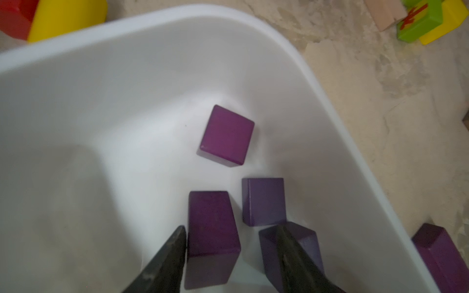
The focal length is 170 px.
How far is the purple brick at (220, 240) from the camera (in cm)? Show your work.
Real size ~ 3.0 cm
Edge pixels: (188, 239), (239, 242)
Size in pixels = sqrt((239 - 188)**2 + (242 - 239)**2) = 51 px
Depth = focal length * real size / size in pixels = 170 * 3.0 / 51 = 10.0 cm
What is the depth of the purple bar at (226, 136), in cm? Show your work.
Real size ~ 3.0 cm
Edge pixels: (205, 129), (248, 145)
Size in pixels = sqrt((248 - 205)**2 + (145 - 129)**2) = 46 px
Depth = focal length * real size / size in pixels = 170 * 3.0 / 46 = 11.1 cm
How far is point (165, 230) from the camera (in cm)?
11.9
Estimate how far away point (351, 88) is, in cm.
17.1
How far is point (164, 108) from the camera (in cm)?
11.4
